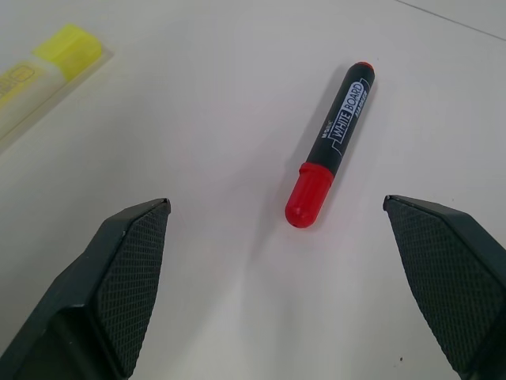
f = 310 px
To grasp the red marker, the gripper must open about 0.018 m.
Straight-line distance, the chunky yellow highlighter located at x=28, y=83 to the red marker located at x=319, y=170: 0.187 m.
